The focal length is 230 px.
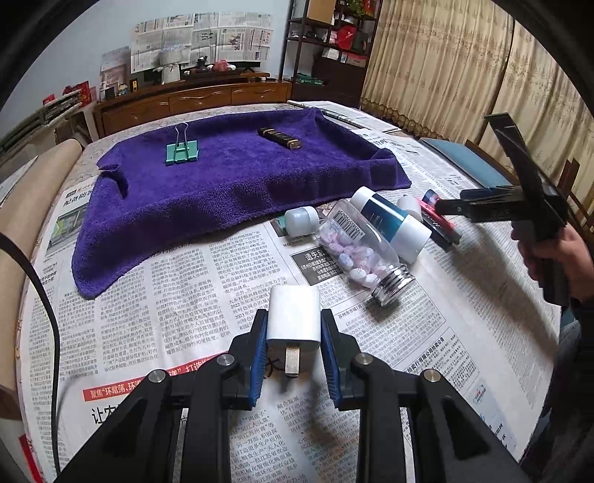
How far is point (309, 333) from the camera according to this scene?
0.098 metres

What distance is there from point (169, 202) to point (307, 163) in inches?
7.11

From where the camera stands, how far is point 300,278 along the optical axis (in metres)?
0.162

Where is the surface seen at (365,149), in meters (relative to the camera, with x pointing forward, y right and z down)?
(0.280, 0.100, -0.150)

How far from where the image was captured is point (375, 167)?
232mm

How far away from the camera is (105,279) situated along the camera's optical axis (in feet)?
0.429

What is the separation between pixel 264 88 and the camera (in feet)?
5.515

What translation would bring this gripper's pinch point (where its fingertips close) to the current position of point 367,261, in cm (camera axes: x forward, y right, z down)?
(2.2, 5.2, -3.3)

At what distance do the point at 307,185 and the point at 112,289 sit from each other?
18.5cm

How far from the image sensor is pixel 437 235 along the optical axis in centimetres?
21.5

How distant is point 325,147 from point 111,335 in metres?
0.341

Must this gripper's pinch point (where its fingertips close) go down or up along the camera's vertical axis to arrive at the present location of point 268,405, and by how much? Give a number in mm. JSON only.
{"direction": "down", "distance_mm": 45}

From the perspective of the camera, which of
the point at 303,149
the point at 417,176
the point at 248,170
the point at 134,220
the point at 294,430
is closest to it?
the point at 294,430

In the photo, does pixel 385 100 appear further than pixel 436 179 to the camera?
Yes

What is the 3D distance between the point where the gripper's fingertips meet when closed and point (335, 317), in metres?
0.032

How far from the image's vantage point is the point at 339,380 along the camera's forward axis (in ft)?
0.224

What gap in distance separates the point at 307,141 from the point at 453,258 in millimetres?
260

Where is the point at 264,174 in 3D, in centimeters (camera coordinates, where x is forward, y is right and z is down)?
(17.7, -2.3, -6.9)

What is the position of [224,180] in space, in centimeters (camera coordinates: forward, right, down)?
(22.4, -7.3, -8.3)

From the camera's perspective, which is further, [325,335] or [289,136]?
[289,136]

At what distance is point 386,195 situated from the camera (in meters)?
0.254

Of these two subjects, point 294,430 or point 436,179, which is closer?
point 294,430

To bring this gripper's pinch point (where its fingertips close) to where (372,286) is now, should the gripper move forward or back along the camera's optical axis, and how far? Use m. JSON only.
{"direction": "forward", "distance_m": 0.019}

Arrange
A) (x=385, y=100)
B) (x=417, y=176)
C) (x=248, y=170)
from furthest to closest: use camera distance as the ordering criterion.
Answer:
1. (x=385, y=100)
2. (x=417, y=176)
3. (x=248, y=170)

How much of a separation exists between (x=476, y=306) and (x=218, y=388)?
0.740 ft

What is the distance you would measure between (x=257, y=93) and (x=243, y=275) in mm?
2197

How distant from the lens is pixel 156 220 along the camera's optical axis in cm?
14.3
